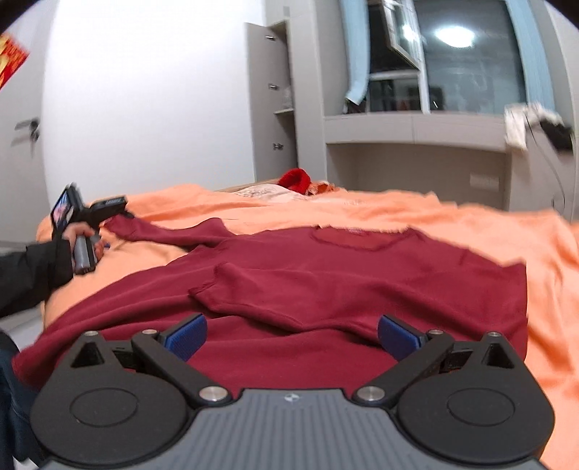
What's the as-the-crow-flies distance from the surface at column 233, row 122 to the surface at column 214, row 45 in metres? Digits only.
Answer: 0.70
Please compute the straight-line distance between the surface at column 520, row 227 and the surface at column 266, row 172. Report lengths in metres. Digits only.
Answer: 2.09
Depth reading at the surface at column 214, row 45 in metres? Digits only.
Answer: 1.56
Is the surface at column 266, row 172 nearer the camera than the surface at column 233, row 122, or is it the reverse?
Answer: surface at column 233, row 122
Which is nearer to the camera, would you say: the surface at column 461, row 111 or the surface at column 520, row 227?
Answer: surface at column 520, row 227
